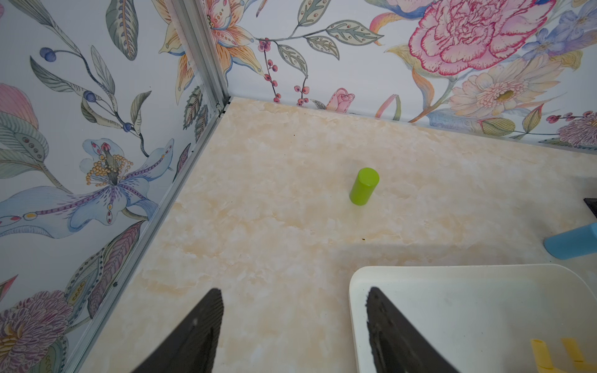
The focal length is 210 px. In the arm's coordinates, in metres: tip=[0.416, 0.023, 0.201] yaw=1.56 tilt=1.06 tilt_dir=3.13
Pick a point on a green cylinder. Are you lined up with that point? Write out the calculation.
Green cylinder: at (364, 186)
Where the gripper would land, going straight down: (296, 319)
Gap right in the picture ≈ 0.095 m
Gap up in the picture ≈ 0.144 m
Picture right, in the arm's axes = (cos(yaw), sin(yaw)) = (cos(1.56), sin(1.56)) = (0.011, 1.000)
Picture up, in the arm's axes = (-sin(yaw), cos(yaw)) = (-1.000, 0.011)
Move = gap right × picture right + gap up × picture up = 0.095 × (0.011, 1.000) + 0.144 × (-1.000, 0.011) = (-0.143, 0.097) m
New position = tip + move = (0.416, 0.023) + (-0.143, 0.097) = (0.273, 0.120) m
Distance to move = √((-0.143)² + 0.097²) = 0.173 m
Lined up (within 0.02 m)? 0.173 ≥ 0.02, so no
